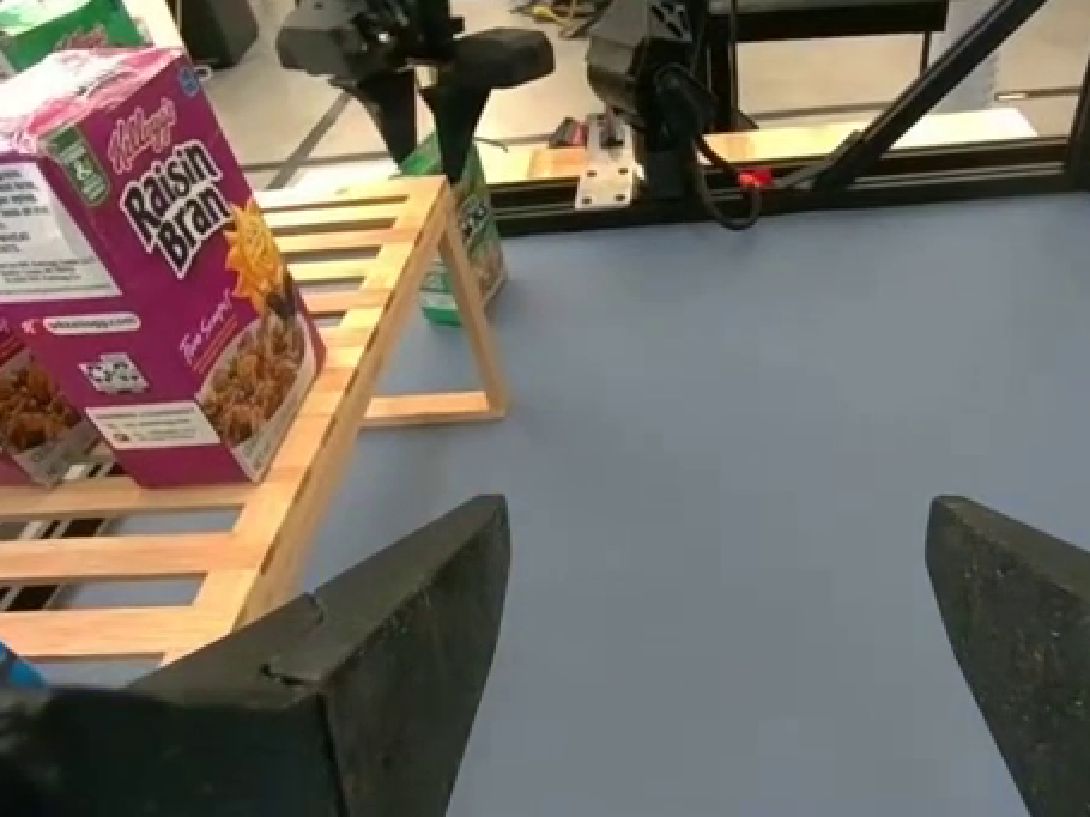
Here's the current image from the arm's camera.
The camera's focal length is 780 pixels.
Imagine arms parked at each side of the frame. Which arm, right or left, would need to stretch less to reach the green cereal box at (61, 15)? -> left
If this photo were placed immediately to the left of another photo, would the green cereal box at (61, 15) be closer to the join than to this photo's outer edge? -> no
